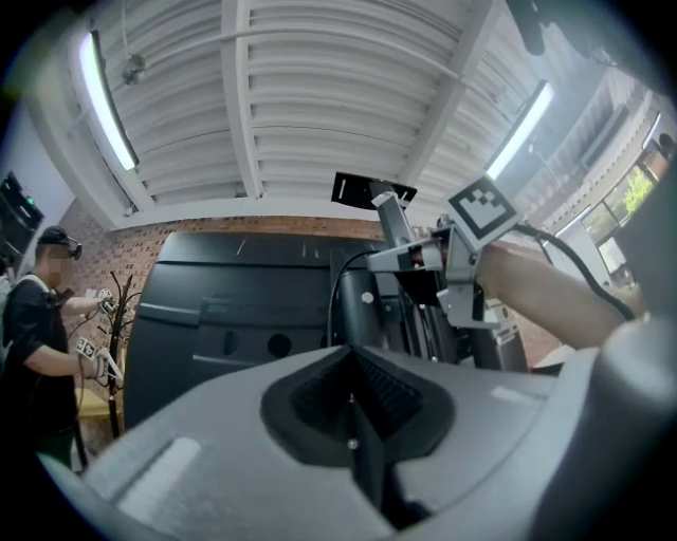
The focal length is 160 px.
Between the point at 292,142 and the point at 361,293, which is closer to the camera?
the point at 361,293

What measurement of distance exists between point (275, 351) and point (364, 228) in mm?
1237

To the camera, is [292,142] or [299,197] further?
[299,197]

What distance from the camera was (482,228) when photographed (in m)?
0.11

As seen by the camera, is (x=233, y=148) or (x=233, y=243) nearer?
(x=233, y=243)

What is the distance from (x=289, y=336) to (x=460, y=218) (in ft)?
0.72

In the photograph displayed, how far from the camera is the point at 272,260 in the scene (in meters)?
0.32

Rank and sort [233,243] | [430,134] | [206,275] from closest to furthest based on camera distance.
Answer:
[206,275], [233,243], [430,134]

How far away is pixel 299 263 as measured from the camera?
0.33m

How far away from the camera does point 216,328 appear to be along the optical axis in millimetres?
163

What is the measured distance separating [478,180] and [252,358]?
1.003ft

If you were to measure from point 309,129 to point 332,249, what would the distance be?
3.971 ft

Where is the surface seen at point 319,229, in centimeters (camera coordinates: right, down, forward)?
(-17.5, -32.3, 118.6)

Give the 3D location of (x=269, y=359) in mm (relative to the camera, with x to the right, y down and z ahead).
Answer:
(-85, 102, 162)

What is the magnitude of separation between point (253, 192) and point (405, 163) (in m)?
1.40

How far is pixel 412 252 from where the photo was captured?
6.69 inches

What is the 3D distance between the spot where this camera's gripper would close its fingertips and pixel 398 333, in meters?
0.12

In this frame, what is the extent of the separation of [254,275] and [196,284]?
124 millimetres

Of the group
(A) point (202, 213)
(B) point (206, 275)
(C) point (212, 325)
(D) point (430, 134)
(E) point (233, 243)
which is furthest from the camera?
(A) point (202, 213)

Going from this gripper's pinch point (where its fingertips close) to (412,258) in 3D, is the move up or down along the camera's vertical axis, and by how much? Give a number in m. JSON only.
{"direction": "up", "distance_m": 0.069}

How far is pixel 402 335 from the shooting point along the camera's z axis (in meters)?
0.21

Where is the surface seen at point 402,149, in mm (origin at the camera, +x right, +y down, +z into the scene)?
(522, -1080, 1154)

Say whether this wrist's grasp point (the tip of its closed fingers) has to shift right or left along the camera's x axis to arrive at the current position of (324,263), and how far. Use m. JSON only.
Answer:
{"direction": "left", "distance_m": 0.049}

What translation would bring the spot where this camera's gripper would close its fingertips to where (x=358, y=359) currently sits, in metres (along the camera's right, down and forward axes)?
(0.002, 0.006, -0.010)

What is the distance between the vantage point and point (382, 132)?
1.02 m

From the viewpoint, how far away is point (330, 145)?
109.5cm

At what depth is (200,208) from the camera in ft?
3.64
